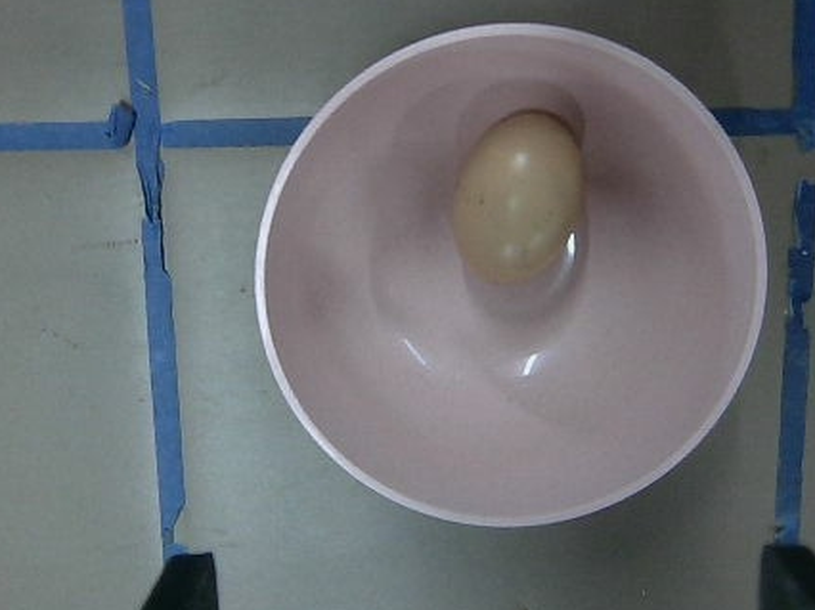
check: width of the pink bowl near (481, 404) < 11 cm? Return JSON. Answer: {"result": false}
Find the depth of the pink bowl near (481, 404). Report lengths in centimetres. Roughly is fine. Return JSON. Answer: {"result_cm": 32}
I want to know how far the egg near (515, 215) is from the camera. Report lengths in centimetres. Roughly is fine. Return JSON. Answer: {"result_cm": 28}
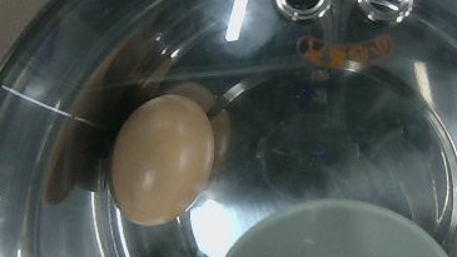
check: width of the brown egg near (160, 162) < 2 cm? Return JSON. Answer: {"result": false}
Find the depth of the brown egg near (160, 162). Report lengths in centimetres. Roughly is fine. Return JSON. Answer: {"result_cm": 24}
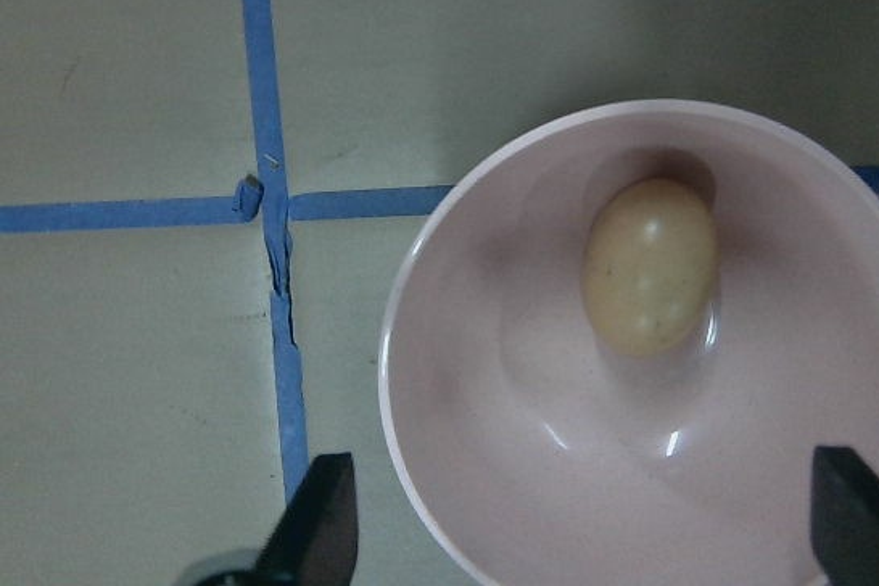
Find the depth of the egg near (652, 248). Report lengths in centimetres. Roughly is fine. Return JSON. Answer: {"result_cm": 23}
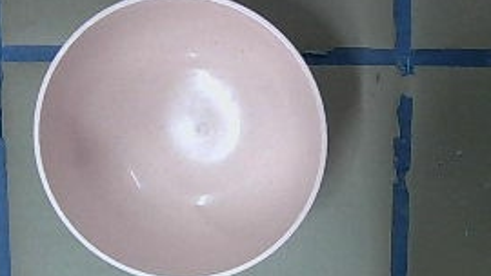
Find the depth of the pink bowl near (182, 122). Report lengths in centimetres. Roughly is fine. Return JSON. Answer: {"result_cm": 48}
